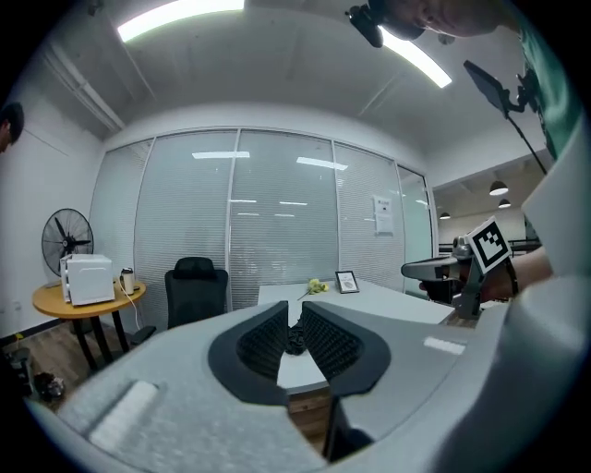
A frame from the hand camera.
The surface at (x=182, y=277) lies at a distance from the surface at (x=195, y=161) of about 1155 mm.
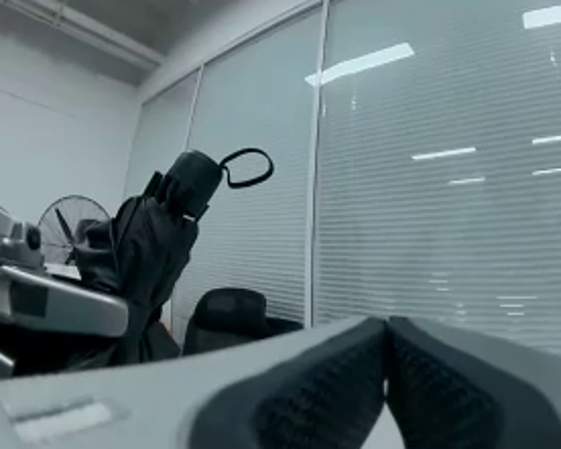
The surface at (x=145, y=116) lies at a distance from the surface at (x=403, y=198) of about 2595 mm.
